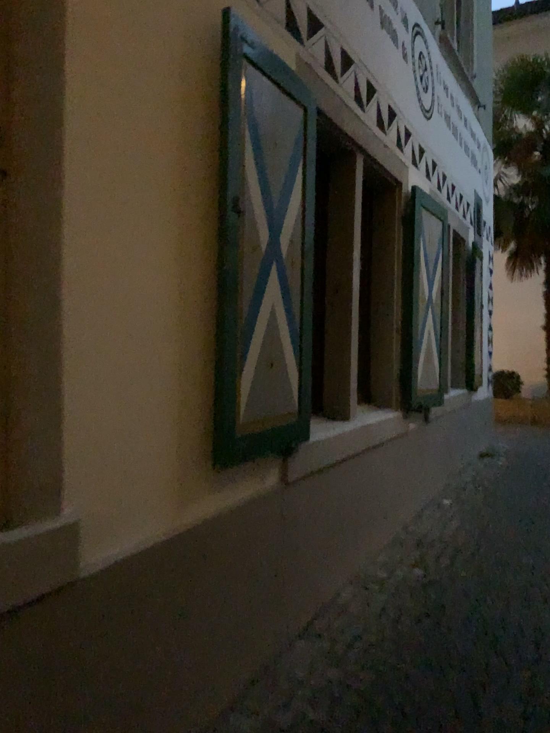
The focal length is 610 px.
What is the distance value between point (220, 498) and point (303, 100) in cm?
168

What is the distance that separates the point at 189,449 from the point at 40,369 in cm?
69

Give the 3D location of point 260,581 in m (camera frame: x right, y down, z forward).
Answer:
(-0.05, 0.89, 2.42)

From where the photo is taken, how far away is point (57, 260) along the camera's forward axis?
1493 mm

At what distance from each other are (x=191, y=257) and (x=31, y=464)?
86 centimetres

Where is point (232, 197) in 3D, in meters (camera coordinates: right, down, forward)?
(-0.14, -0.55, 2.07)

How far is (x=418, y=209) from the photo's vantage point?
418 centimetres

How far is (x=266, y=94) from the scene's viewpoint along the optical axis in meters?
2.29

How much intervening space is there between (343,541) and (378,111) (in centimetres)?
250

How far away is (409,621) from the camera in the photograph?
2.84m

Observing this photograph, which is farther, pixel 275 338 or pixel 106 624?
pixel 275 338

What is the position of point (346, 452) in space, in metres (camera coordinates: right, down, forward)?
(0.39, 0.50, 3.23)

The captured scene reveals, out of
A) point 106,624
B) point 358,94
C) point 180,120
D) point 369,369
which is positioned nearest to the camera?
point 106,624

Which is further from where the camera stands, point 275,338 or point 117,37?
point 275,338

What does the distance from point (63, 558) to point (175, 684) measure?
0.71m

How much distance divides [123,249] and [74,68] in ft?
1.53

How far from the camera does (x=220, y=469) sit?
7.19 ft

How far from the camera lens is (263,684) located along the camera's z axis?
7.56ft

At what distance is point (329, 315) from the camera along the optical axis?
11.4 feet

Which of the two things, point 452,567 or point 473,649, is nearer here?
point 473,649

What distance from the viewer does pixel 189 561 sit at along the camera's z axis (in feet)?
6.53

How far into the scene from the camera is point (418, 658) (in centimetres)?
253

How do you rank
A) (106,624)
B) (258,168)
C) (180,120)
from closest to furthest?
(106,624) → (180,120) → (258,168)
